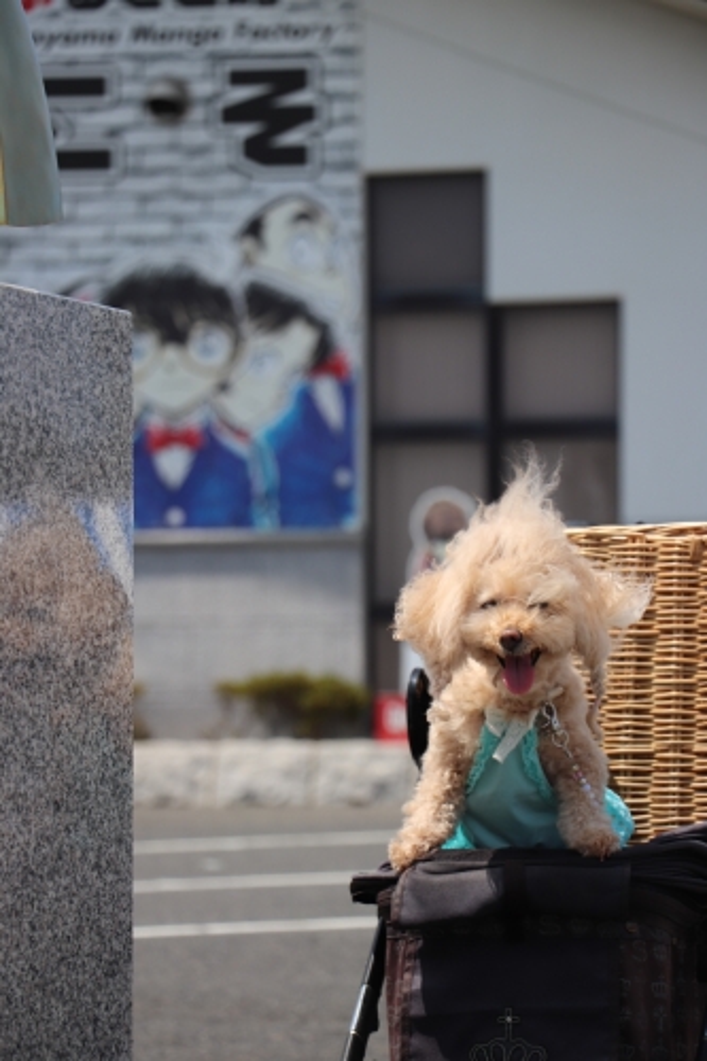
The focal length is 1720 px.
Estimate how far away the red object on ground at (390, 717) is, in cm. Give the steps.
Endpoints: (390, 692), (390, 741)
Real span ≈ 37.4 cm
Span in the image = 741 - 692 = 49 px
Depth = focal length * real span / span in the image = 1720 * 37.4 / 49 = 1312.8 cm
